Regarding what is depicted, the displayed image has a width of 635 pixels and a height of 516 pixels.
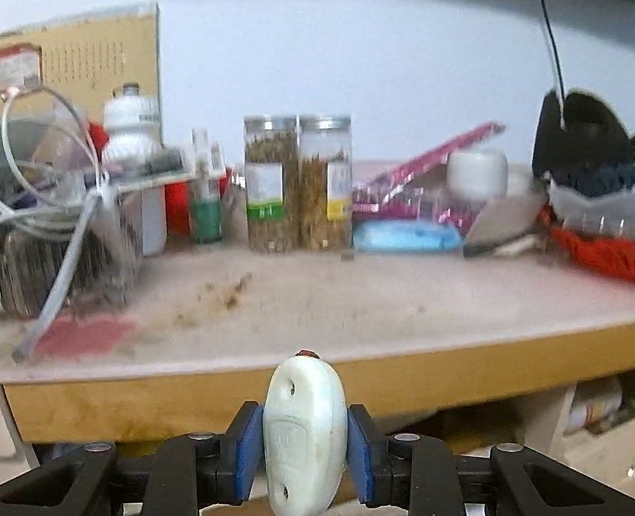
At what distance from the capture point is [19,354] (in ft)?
0.87

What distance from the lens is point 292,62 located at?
625 millimetres

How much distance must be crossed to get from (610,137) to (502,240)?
0.576 ft

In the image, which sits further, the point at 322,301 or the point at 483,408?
the point at 483,408

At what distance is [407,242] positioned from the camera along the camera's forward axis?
1.682 ft

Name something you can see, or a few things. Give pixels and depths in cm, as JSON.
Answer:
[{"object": "desk", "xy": [368, 297], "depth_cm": 38.4}, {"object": "white oval gadget", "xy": [304, 439], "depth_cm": 12.7}]

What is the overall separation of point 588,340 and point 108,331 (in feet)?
1.23

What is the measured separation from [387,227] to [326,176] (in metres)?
0.10

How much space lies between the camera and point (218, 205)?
0.53m

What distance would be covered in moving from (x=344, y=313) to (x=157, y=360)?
14.3cm

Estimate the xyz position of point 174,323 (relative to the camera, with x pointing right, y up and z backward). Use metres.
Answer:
(-0.105, -0.047, -0.332)

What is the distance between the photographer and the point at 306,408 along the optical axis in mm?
128

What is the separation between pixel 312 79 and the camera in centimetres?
63.7

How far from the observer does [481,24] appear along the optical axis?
2.143 feet

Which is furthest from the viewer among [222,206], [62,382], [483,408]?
[222,206]

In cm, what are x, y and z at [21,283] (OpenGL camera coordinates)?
(-23.8, -1.5, -32.6)

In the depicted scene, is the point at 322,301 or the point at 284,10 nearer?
the point at 322,301

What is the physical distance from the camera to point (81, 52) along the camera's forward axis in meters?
0.54
